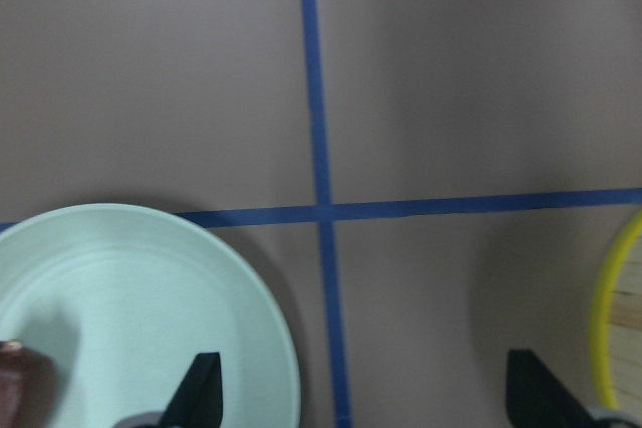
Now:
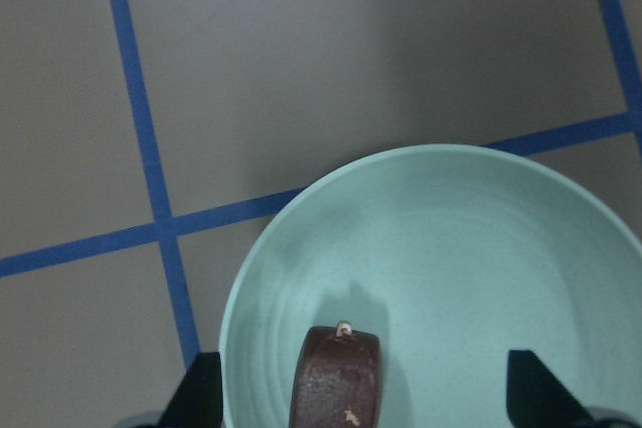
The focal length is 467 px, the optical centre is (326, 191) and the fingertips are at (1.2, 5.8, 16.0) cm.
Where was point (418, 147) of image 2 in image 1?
[121, 206]
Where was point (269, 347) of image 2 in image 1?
out of view
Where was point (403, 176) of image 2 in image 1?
[115, 226]
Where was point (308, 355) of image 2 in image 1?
out of view
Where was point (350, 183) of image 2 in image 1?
[64, 224]
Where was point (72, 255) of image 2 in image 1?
out of view
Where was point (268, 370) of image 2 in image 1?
out of view
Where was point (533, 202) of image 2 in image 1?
[216, 265]
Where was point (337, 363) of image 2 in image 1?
out of view
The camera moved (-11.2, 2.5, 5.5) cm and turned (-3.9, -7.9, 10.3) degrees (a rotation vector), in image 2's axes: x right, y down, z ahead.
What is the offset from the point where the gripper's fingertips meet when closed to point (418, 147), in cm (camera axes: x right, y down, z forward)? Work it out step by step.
In image 1: (121, 206)
Lens distortion: small
Without the rotation = (121, 206) rotated by (3.9, 7.9, -10.3) degrees = (197, 203)
Parallax in x = 197 − 418 = -221 px
Pixels from centre = 197 − 326 = -129 px
Depth = (focal length × move right − pixels from centre × move ahead) / parallax = (467 × (-11.2) − (-129) × 5.5) / (-221) = (-5230.4 − (-709.5)) / (-221) = -4520.9 / (-221) = 20.5 cm
Right of the camera = (x − centre x) × depth / focal length = (418 − 326) × 20.5 / 467 = 4.0 cm
Down from the camera = (y − centre y) × depth / focal length = (147 − 191) × 20.5 / 467 = -1.9 cm
From the fingertips = (right, down, depth) − fingertips = (4.0, -1.9, 20.5) − (1.2, 5.8, 16.0) = (2.8, -7.7, 4.5) cm
Between the fingers? no
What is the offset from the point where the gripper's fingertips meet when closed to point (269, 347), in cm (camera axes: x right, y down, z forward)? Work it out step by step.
In image 1: out of view, so can't triangulate
Depth by eye ≈ 22.3 cm
Right of the camera = (x − centre x) × depth / focal length = (269 − 326) × 22.3 / 467 = -2.7 cm
Down from the camera = (y − centre y) × depth / focal length = (347 − 191) × 22.3 / 467 = 7.4 cm
From the fingertips = (right, down, depth) − fingertips = (-2.7, 7.4, 22.3) − (1.2, 5.8, 16.0) = (-3.9, 1.6, 6.3) cm
Between the fingers? no
